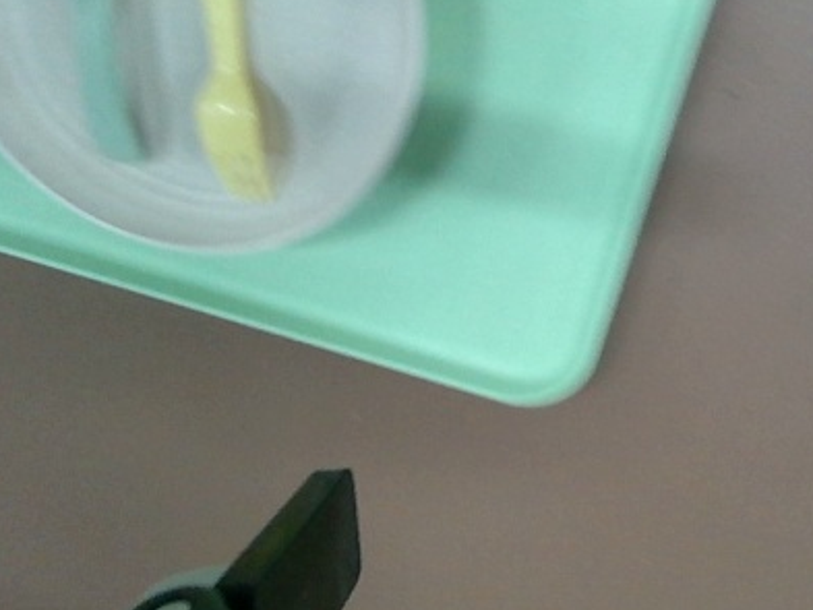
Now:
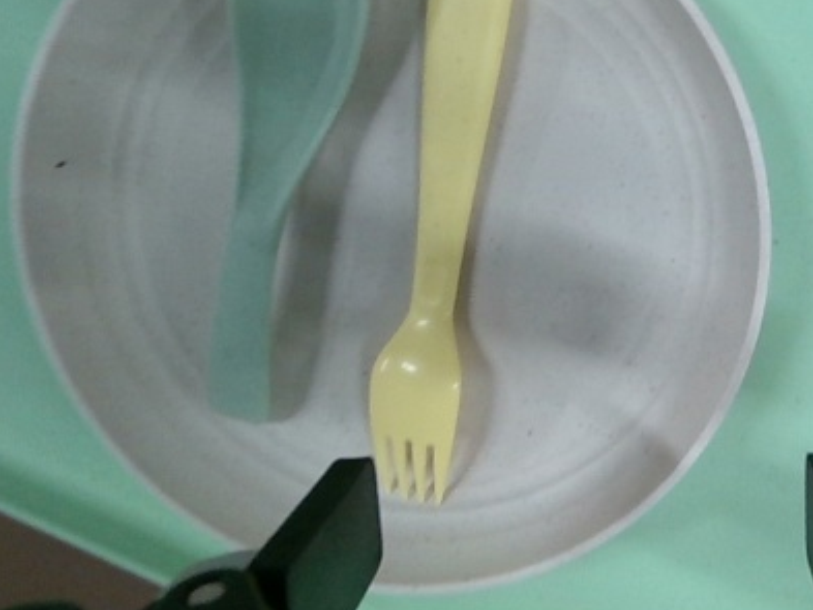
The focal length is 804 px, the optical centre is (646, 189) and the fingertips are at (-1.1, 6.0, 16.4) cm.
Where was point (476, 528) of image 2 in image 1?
[298, 215]
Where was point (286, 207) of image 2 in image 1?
[110, 3]
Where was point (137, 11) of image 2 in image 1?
out of view
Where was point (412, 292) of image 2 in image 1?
[213, 56]
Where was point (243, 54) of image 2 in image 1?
out of view
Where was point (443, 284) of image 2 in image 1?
[232, 47]
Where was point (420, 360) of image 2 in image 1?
[230, 104]
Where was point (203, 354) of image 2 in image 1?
[88, 121]
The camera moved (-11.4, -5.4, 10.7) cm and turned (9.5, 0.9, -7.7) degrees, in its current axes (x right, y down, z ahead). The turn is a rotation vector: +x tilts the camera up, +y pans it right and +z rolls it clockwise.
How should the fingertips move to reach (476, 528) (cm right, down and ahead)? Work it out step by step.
Same point in image 1: (298, 215)
Lens distortion: small
With the camera's turn undone = (298, 215) rotated by (-9.5, -0.9, 7.7) degrees = (268, 301)
Disparity in y = 301 - 528 = -227 px
Pixels from centre = 301 - 189 = 112 px
Depth = (focal length * move down - pixels from centre * move ahead) / disparity = (804 * (-5.4) - 112 * 10.7) / (-227) = (-4341.6 - 1198.4) / (-227) = -5540 / (-227) = 24.4 cm
Right of the camera = (x - centre x) * depth / focal length = (476 - 646) * 24.4 / 804 = -5.2 cm
Down from the camera = (y - centre y) * depth / focal length = (528 - 189) * 24.4 / 804 = 10.3 cm
Offset = (right, down, depth) - fingertips = (-5.2, 10.3, 24.4) - (-1.1, 6.0, 16.4) = (-4.1, 4.3, 8.0) cm
Between the fingers? no
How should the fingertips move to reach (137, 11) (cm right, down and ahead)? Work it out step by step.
Same point in image 1: out of view, so can't triangulate
Depth: about 21.5 cm
Right of the camera: about -13.8 cm
Down from the camera: about -4.8 cm
Offset = (right, down, depth) - fingertips = (-13.8, -4.8, 21.5) - (-1.1, 6.0, 16.4) = (-12.7, -10.8, 5.1) cm
Between the fingers? no
